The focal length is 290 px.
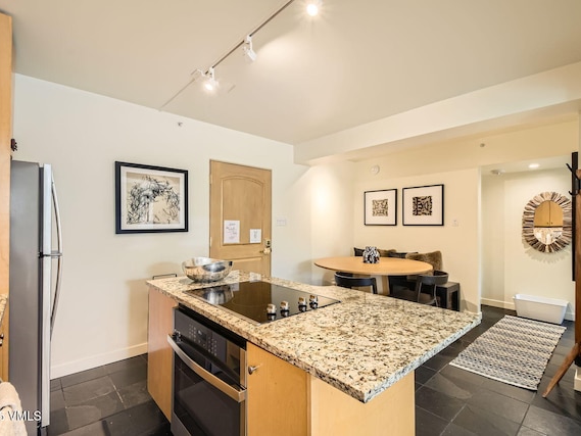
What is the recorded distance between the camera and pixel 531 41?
71.6 inches

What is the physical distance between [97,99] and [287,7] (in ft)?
6.67

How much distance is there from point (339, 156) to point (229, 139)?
1419 millimetres

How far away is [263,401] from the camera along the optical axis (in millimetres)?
1024

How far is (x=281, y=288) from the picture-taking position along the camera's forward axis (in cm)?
186

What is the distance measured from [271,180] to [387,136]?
5.28ft

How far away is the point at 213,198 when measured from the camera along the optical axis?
11.2 feet

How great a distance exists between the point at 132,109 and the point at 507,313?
5324mm

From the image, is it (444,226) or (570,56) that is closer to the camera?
(570,56)

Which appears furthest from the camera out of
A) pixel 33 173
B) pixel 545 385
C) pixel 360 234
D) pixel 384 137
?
pixel 360 234

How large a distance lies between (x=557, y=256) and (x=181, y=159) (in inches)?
195

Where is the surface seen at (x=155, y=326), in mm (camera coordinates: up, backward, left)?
(-704, -1915, 877)

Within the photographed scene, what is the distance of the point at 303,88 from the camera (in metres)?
2.49

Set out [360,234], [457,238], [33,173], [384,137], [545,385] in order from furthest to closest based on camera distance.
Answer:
[360,234], [457,238], [384,137], [545,385], [33,173]

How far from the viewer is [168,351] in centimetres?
171

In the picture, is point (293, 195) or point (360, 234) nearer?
point (293, 195)

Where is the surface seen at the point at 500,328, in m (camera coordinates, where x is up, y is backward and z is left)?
(-1.33, -3.52, -2.54)

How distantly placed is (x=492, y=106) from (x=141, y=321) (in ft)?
12.1

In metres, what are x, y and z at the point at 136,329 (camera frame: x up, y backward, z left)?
(-1.07, -2.85, 1.49)

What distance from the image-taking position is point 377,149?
11.1 ft

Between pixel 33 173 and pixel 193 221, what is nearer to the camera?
pixel 33 173

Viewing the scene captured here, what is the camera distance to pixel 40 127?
238 centimetres

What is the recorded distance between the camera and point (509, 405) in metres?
2.07
